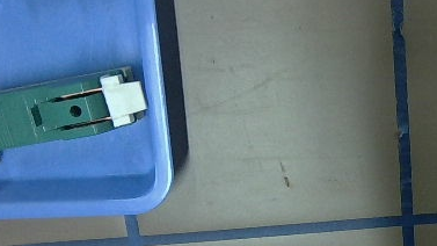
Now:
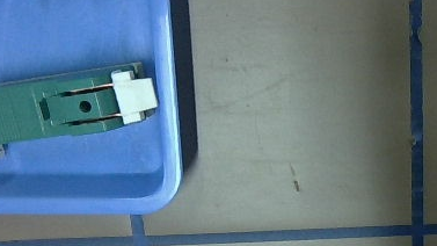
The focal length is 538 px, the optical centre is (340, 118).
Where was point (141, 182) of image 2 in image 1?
[134, 183]
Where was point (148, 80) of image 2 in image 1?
[137, 83]
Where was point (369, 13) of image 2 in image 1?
[351, 10]
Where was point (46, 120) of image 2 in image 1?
[39, 126]
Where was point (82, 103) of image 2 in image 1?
[73, 108]
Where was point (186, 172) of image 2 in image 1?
[177, 172]
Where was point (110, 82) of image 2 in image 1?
[99, 87]
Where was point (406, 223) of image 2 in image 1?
[396, 214]
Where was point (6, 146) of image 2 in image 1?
[1, 153]
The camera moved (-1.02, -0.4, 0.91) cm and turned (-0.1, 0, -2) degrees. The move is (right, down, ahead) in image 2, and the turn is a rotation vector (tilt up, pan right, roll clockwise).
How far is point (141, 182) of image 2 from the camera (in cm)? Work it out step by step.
In image 1: (134, 183)
Lens distortion: small
With the camera's turn undone = (134, 183) rotated by (0.1, 0, 2) degrees = (132, 175)
Parallax in x = 132 − 141 = -9 px, too small to triangulate
Depth ≈ 43.4 cm
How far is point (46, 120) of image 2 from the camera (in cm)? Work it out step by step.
In image 1: (39, 126)
Lens distortion: small
With the camera's turn undone = (39, 126) rotated by (0.1, 0, 2) degrees = (39, 115)
Parallax in x = 39 − 46 = -7 px, too small to triangulate
Depth ≈ 40.0 cm
